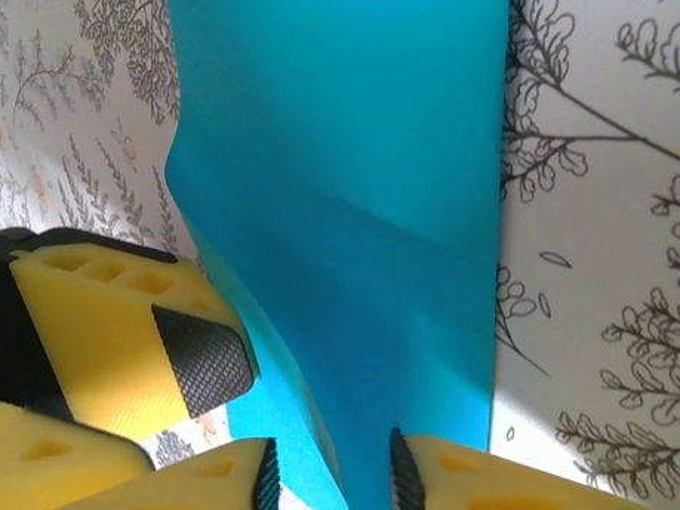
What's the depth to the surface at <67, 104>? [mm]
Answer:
It's roughly 217 millimetres from the lens.
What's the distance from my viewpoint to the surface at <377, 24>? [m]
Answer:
0.094 metres or so.
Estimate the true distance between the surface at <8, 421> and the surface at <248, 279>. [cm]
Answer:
Estimated: 6.9 centimetres.
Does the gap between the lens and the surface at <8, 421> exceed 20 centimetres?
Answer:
Nope.
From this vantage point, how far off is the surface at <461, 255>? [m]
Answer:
Roughly 0.096 metres from the viewpoint.
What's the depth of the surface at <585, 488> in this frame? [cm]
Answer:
I'd say 7.2 centimetres.
